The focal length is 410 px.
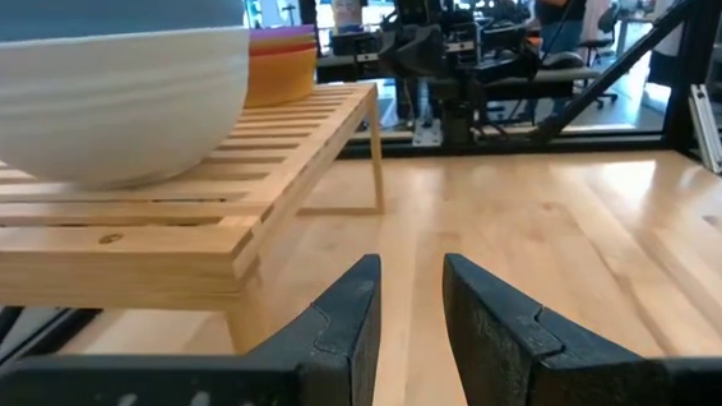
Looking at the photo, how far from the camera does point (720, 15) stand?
0.585 metres

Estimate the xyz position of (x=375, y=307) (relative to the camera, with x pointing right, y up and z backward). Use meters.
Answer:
(0.003, -0.023, -0.090)

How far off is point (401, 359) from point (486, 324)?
10.11 inches

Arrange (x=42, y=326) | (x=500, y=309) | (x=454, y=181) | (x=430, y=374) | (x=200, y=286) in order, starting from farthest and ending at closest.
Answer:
(x=454, y=181), (x=42, y=326), (x=430, y=374), (x=200, y=286), (x=500, y=309)

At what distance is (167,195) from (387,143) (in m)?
0.605

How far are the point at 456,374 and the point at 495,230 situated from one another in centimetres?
22.8

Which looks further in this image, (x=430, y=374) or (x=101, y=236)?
(x=430, y=374)

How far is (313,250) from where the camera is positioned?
475 mm

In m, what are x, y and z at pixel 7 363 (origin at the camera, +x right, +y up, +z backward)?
(-0.274, -0.124, -0.328)

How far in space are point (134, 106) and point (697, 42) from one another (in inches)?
30.34

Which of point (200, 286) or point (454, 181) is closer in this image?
point (200, 286)

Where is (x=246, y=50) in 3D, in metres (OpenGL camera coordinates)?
(-0.062, 0.083, -0.227)

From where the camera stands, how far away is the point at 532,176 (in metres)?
0.619

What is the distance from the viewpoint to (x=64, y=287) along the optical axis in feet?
0.532

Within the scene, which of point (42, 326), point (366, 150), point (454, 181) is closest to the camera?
point (42, 326)

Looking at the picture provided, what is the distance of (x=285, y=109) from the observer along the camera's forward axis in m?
0.380

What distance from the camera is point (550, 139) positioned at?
2.337 feet

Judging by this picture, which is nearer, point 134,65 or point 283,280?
point 134,65

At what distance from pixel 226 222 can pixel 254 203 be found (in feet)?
0.064

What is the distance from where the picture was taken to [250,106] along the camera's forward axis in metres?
0.398

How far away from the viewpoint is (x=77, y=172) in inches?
7.43

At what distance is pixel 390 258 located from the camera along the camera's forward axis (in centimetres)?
44.5

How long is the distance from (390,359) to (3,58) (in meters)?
0.279
